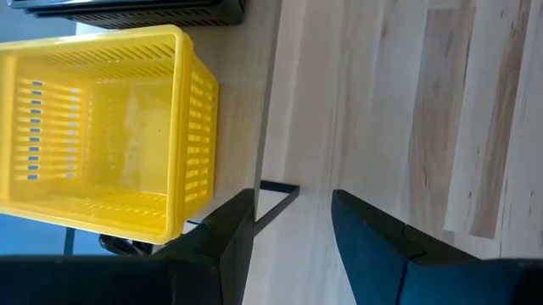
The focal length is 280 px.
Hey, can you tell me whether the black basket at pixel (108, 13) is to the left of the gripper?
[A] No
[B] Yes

[B]

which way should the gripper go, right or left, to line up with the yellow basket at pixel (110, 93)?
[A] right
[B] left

[B]

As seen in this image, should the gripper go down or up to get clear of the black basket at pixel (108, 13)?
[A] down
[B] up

[A]

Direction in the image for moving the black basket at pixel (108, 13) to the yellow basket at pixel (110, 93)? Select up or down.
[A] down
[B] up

[A]

